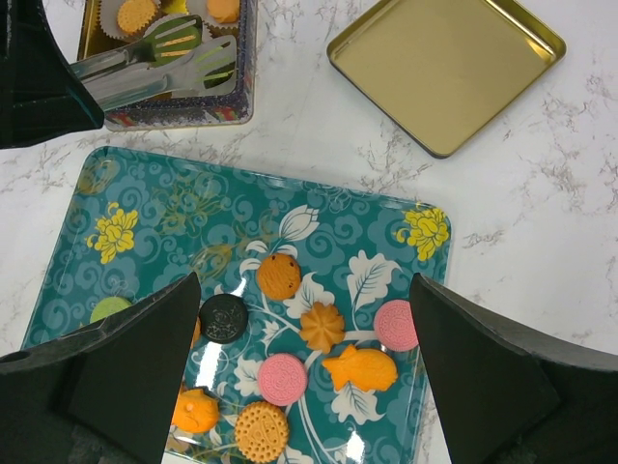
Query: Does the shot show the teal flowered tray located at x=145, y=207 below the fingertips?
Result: no
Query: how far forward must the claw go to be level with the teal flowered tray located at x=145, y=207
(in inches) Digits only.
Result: 7.6
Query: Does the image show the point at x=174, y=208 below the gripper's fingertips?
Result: no
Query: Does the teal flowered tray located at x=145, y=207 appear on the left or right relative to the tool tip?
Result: left
